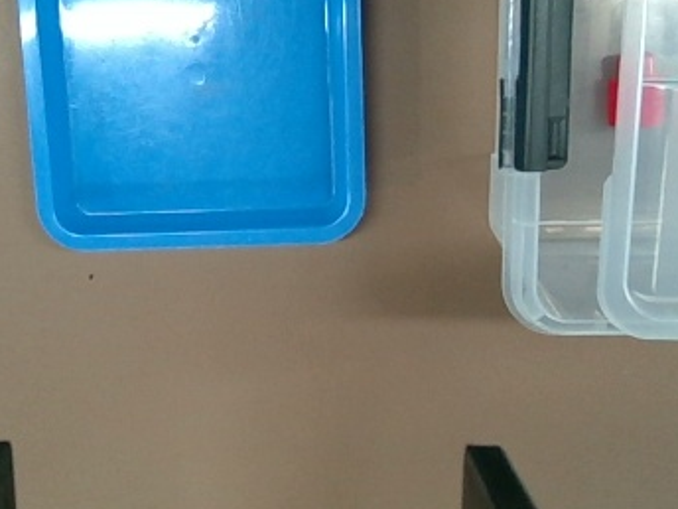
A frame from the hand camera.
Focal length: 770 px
Operator: dist the tray at <192, 56> to the spot at <430, 369>?
Robot: 33.2 centimetres
Operator: Given 40 centimetres, is the tray at <192, 56> nearer the camera than that?
Robot: no
Operator: At what distance from the camera does the spot at <406, 482> appear?
Robot: 69.6 centimetres
Operator: The spot at <314, 176> — depth?
Robot: 62.8 centimetres
Operator: From where this photo was taken, how far away is the spot at <196, 239>?
Robot: 61.0 centimetres
Operator: How far is the spot at <347, 158> from where the picture was taken?
Robot: 60.1 centimetres
